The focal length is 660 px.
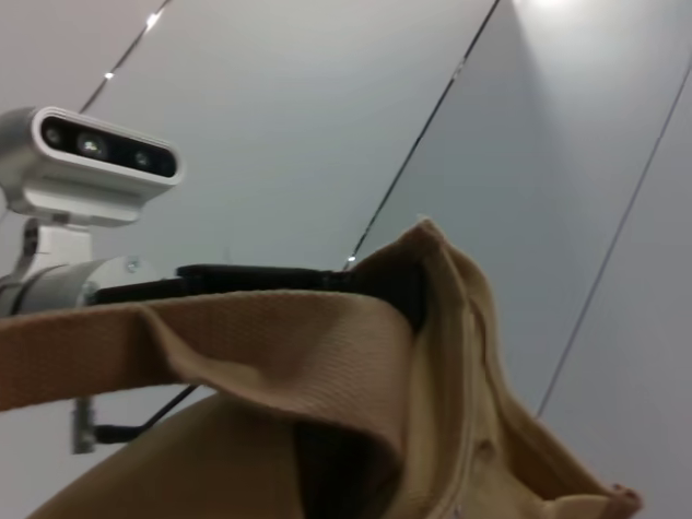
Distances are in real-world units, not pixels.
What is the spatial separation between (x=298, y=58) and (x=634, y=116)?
44.5cm

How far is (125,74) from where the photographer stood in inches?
30.82

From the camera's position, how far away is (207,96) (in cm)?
84.8

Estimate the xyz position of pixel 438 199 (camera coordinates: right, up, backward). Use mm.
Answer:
(133, 86, -948)

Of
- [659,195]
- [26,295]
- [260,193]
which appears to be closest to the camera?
[26,295]

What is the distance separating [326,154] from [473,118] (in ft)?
0.774

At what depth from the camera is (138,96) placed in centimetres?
79.4

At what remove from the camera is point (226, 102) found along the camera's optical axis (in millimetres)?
865

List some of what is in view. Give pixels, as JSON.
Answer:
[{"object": "bag", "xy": [325, 360]}]

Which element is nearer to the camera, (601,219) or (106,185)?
(106,185)

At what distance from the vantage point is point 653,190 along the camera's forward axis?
69.1 cm

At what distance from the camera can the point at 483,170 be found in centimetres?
91.5

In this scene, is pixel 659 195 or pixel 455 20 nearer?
pixel 659 195

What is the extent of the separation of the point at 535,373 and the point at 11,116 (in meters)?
0.520

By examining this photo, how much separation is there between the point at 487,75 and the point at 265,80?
0.371m

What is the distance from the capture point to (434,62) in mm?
1078

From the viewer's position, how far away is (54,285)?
29.5 centimetres

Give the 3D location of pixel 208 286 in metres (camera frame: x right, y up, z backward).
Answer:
(-0.046, -0.009, -0.223)
